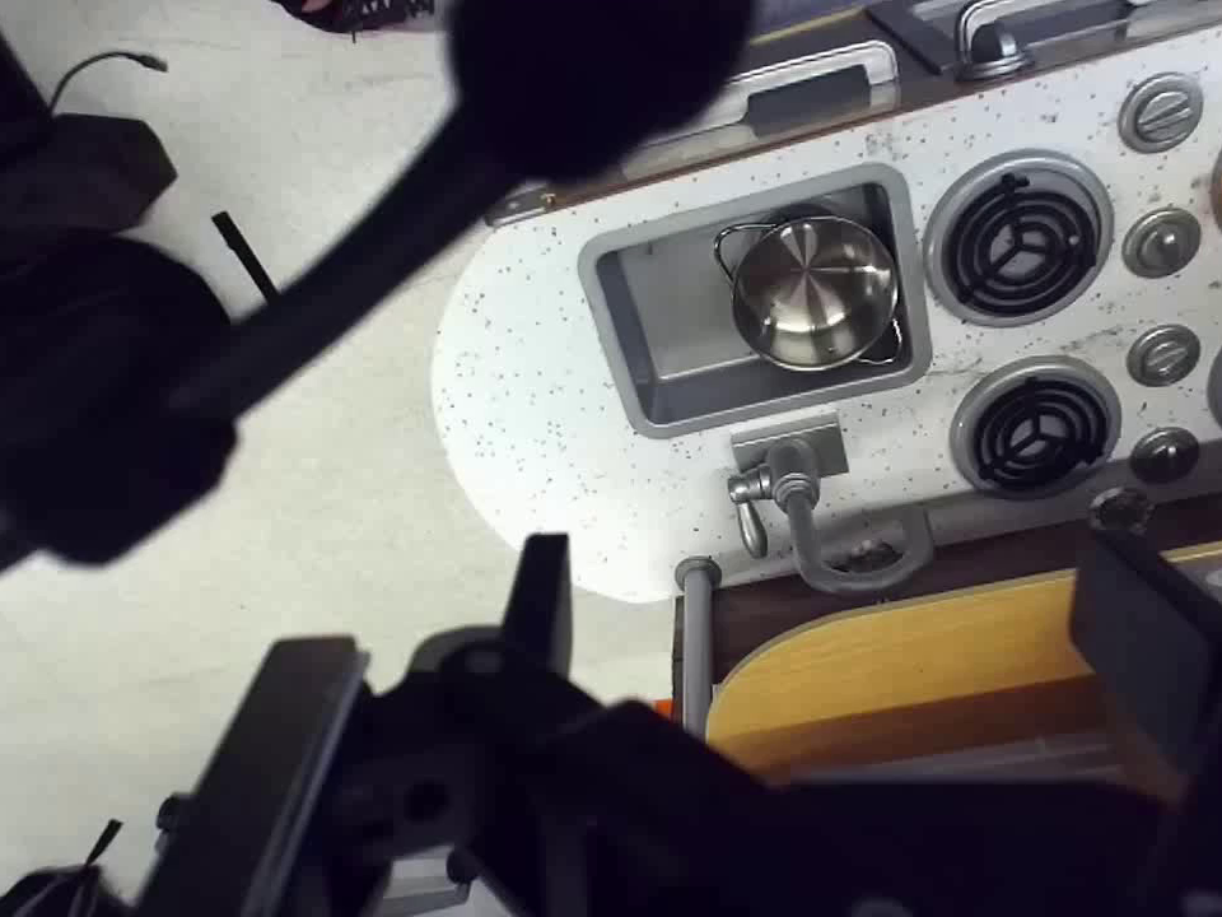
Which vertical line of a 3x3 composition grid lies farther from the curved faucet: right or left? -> left
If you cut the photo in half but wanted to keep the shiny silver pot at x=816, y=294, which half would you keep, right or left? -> right
